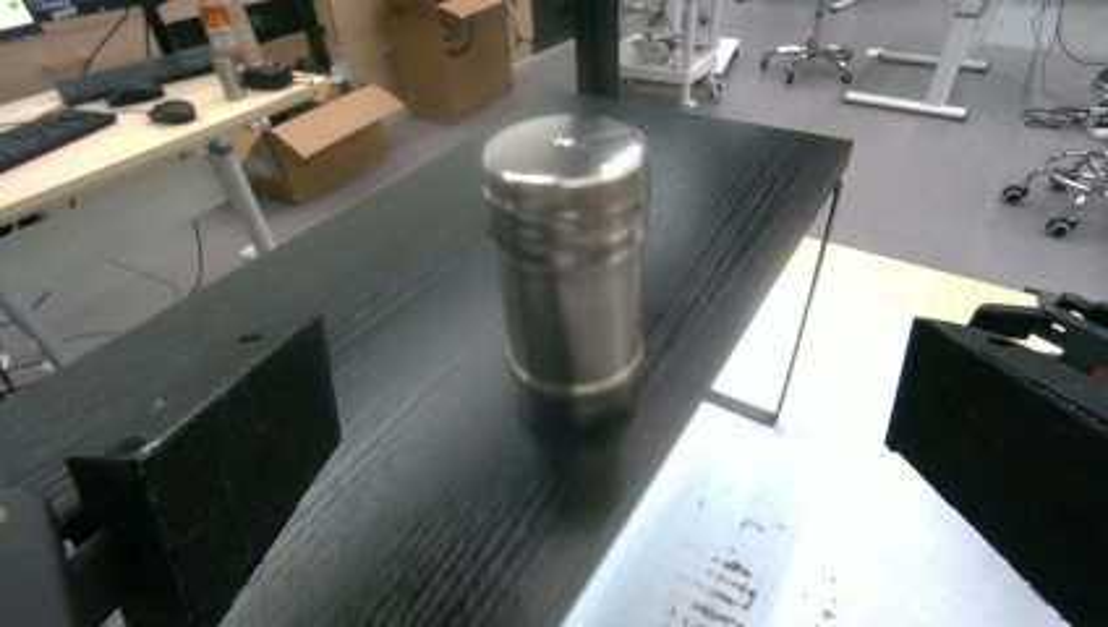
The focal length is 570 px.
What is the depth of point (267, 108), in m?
1.173
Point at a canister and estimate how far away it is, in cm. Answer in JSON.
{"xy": [568, 270], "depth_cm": 13.3}
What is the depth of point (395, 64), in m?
2.662
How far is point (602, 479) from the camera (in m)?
0.154
